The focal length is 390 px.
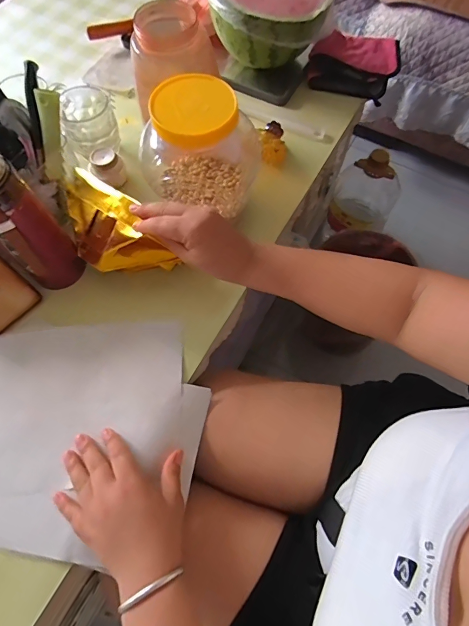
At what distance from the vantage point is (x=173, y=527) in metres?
0.400

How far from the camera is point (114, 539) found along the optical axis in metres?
0.384

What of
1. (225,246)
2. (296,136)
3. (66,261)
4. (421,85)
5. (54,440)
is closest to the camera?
(225,246)

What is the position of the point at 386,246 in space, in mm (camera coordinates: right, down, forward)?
(337, -148, 828)

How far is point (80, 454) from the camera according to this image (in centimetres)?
45.4

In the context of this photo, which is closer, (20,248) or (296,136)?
(20,248)

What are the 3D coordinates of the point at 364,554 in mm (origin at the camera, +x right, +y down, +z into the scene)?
(99, 179, 301)

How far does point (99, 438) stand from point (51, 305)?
0.645 ft

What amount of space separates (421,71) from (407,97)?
0.071m

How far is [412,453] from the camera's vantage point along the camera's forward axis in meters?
0.317

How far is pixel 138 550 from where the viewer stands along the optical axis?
1.235ft

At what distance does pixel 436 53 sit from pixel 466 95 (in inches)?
5.18

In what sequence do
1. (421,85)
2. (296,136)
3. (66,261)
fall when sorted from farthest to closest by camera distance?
(421,85) → (296,136) → (66,261)

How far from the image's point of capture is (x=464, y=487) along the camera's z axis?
261mm

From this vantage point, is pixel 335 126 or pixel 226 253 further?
pixel 335 126

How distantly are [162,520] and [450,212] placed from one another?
1.234 meters

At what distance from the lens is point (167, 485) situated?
431 mm

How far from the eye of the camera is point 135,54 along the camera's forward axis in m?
0.485

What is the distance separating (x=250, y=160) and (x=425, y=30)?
693 mm

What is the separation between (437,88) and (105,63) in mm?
811

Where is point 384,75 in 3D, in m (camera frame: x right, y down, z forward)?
(0.280, -0.442, 0.674)

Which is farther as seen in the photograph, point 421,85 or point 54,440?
point 421,85

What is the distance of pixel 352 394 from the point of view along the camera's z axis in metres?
0.565
